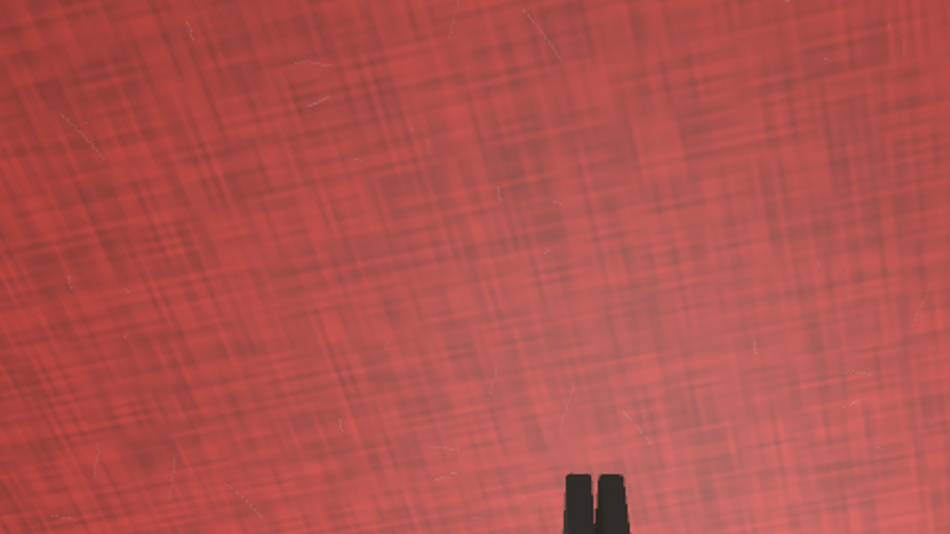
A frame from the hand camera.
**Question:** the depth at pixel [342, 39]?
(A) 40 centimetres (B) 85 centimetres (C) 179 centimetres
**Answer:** (A)

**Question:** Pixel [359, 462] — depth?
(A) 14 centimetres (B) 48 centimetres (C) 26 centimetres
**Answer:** (B)

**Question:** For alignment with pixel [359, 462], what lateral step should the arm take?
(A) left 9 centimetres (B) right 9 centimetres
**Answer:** (A)

